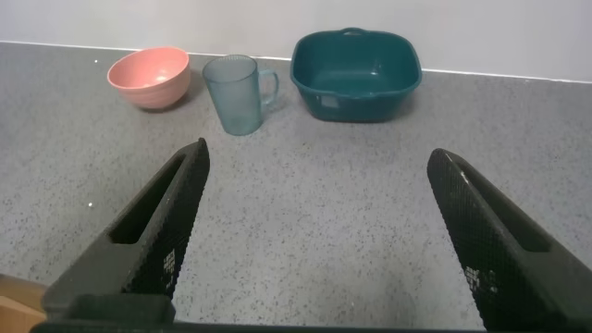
| closer one (the pale teal ribbed cup, the pink bowl) | the pale teal ribbed cup |
| true width of the pink bowl | 5.6 inches |
| the dark teal tray observed depth | 23.8 inches |
